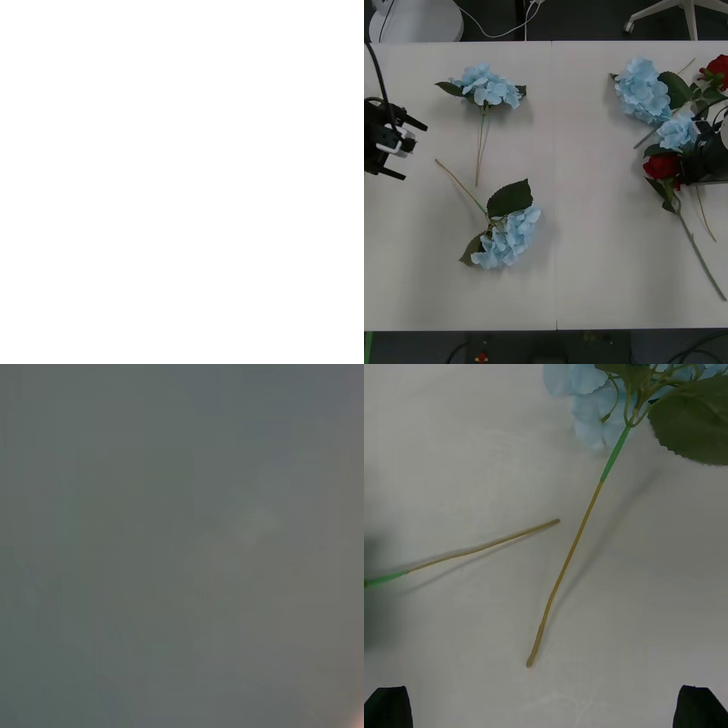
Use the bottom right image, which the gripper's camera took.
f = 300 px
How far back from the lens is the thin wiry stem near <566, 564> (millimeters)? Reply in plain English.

Seen from the camera, the thin wiry stem near <566, 564> lies at a depth of 252mm.

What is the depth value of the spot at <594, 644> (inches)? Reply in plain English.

Seen from the camera, the spot at <594, 644> lies at a depth of 9.5in.

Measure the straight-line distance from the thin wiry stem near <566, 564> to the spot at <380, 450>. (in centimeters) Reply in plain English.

The spot at <380, 450> lies at a distance from the thin wiry stem near <566, 564> of about 22.1cm.

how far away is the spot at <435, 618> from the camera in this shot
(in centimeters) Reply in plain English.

Relative to the camera, the spot at <435, 618> sits at a depth of 26.7cm.

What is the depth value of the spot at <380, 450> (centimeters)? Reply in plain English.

From where the picture was taken, the spot at <380, 450> is about 29.8cm away.

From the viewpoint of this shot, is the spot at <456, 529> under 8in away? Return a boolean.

False

